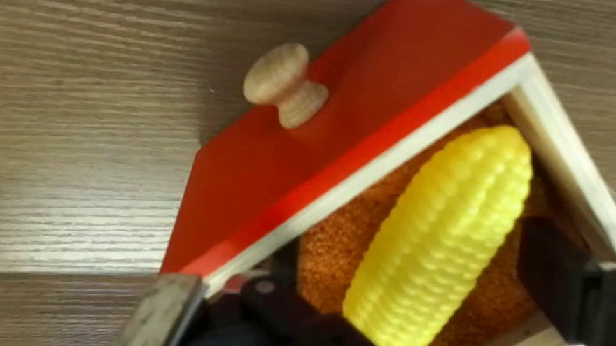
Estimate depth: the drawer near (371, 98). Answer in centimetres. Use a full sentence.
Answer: The distance from the camera to the drawer near (371, 98) is 14.0 centimetres.
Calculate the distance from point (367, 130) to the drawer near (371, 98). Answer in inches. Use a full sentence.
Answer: The 3D distance between point (367, 130) and the drawer near (371, 98) comes to 0.7 inches.
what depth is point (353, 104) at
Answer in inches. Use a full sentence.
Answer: From the viewpoint of this photo, point (353, 104) is 5.7 inches away.
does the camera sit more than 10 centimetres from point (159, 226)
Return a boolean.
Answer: true
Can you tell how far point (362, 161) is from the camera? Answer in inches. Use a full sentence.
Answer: From the lens, point (362, 161) is about 4.9 inches away.
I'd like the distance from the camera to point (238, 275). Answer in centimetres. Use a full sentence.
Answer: Along the camera's viewing axis, point (238, 275) is 13.6 centimetres out.
